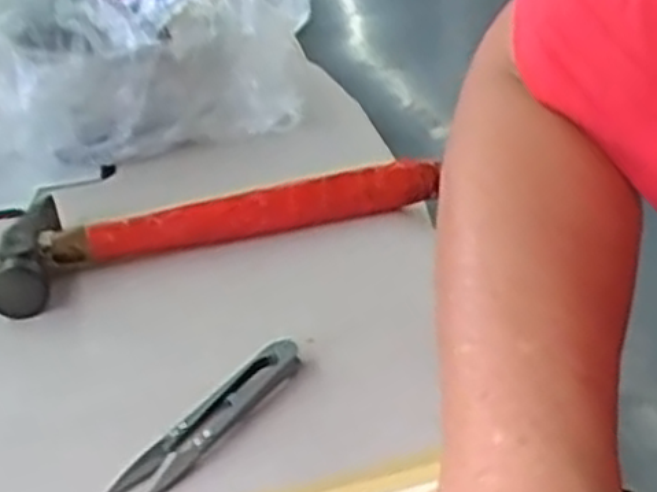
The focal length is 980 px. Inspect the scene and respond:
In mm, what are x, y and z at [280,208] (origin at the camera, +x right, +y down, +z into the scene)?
(-26, -20, 531)

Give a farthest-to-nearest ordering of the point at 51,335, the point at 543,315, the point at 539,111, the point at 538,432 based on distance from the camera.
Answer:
1. the point at 51,335
2. the point at 539,111
3. the point at 543,315
4. the point at 538,432

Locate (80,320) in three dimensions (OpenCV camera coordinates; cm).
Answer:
(-12.2, 3.7, 49.0)

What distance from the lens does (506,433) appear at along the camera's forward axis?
0.917 feet

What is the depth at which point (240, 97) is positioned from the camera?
0.65 m

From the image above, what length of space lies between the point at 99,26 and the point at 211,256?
0.20 meters

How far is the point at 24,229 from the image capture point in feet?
1.69

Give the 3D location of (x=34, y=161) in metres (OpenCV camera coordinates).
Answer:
(-0.190, -0.055, 0.651)

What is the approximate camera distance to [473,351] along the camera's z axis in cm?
31.1

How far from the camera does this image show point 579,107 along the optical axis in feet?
1.13

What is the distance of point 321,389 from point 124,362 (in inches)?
4.18

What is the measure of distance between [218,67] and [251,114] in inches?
1.45

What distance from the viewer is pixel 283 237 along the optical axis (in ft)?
1.77

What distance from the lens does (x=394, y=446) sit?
0.38m

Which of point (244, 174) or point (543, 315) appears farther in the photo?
point (244, 174)

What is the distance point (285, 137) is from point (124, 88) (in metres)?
0.12

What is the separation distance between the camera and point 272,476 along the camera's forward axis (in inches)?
14.58

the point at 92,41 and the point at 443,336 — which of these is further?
the point at 92,41

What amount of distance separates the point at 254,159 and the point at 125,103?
0.339 feet

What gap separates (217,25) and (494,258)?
383 mm

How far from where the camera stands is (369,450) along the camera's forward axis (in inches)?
14.89

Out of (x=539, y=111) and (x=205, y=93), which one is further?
(x=205, y=93)

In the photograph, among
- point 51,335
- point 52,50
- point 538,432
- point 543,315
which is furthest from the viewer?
point 52,50
